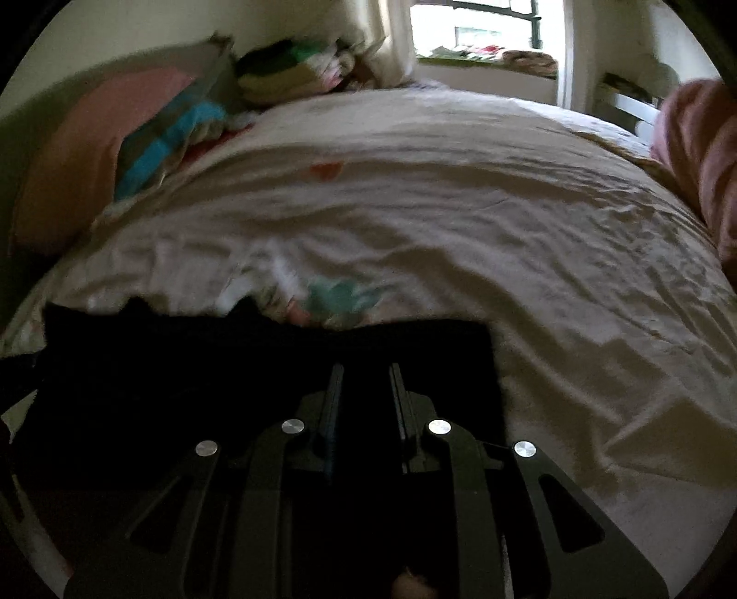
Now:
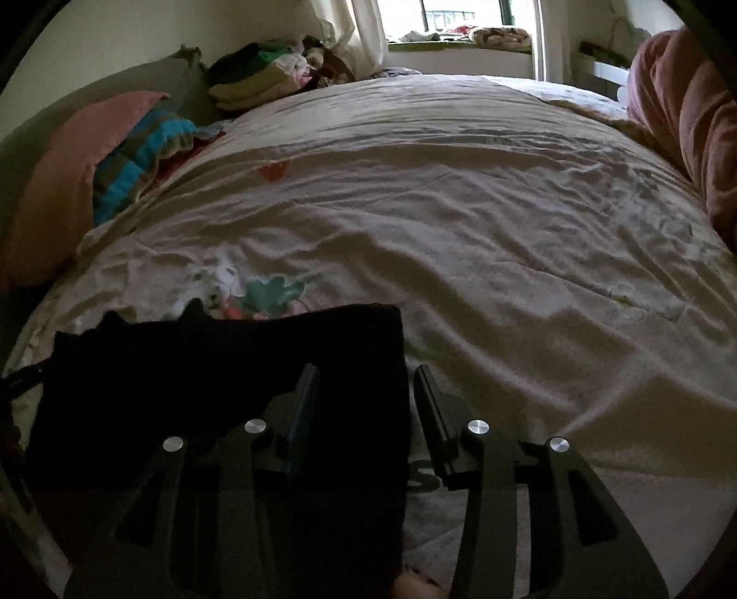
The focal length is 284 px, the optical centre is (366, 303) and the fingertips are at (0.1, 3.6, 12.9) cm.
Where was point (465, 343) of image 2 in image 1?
[540, 362]
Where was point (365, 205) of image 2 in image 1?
[432, 220]
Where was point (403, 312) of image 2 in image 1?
[489, 330]
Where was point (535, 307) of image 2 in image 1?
[592, 334]
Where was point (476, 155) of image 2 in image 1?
[528, 185]
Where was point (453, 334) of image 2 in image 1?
[530, 354]
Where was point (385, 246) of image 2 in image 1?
[462, 264]
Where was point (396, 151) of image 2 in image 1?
[453, 170]
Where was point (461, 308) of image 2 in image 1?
[536, 330]
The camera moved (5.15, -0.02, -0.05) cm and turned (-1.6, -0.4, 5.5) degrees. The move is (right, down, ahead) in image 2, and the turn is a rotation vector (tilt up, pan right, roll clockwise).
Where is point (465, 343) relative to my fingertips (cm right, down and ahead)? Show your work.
Same point in image 1: (540, 362)
Lens distortion: too large to triangulate
Depth by eye: about 13.4 cm
Right of the camera: about 4.9 cm
Down from the camera: about 2.0 cm
Offset = (right, down, depth) - fingertips = (4.9, 2.0, 13.4) - (0.1, 3.6, 12.9) = (4.8, -1.6, 0.5) cm
Would closing now pinch that exact spot? maybe
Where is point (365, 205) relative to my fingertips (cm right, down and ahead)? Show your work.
Same point in image 1: (432, 220)
Lens distortion: small
Without the rotation = (432, 220) rotated by (1.6, 0.4, -5.5) degrees = (426, 205)
Disparity in x = 426 - 365 = 61 px
Pixels from centre = 426 - 366 = 60 px
Depth = (focal length * move right - pixels from centre * move ahead) / disparity = (284 * 5.15 - 60 * (-0.05)) / 61 = (1462.6 - (-3)) / 61 = 1465.6 / 61 = 24.0 cm
Right of the camera: about -0.1 cm
Down from the camera: about -8.6 cm
Offset = (right, down, depth) - fingertips = (-0.1, -8.6, 24.0) - (0.1, 3.6, 12.9) = (-0.2, -12.2, 11.1) cm
Would closing now pinch that exact spot? no
